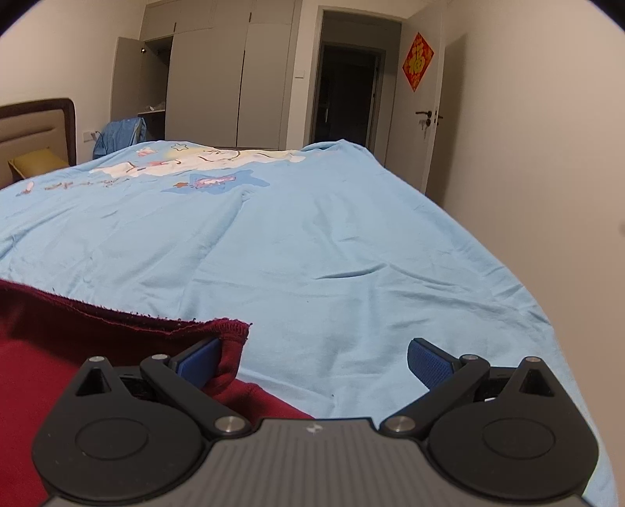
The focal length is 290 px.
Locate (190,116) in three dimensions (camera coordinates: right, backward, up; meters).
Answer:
(-1.244, -2.428, 1.549)

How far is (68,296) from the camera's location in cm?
25.0

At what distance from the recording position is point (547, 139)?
1.03m

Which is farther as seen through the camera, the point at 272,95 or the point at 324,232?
the point at 272,95

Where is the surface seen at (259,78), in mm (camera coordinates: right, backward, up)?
(-520, -2292, 1831)

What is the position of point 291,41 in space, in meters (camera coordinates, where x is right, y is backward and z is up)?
(-0.210, -2.123, 2.179)

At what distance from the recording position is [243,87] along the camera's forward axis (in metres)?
2.33

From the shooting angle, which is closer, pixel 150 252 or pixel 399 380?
pixel 399 380

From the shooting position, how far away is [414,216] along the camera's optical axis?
1.702ft

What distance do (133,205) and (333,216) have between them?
17.25 inches

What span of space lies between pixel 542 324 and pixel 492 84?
2029 millimetres

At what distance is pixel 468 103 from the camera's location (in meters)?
1.78

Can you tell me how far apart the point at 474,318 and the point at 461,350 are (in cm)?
5.4

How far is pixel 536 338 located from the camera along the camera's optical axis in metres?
0.25

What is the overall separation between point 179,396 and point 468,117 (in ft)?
8.08

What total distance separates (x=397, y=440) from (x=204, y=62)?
3175mm

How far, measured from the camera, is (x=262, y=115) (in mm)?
2467

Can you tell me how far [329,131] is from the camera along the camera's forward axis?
3.83 meters

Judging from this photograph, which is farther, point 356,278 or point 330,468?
point 356,278

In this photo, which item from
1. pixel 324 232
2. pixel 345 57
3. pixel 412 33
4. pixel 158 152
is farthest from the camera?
pixel 345 57

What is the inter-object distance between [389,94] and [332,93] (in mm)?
828

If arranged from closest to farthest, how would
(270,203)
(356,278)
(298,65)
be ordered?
(356,278) → (270,203) → (298,65)

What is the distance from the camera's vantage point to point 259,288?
0.30 metres
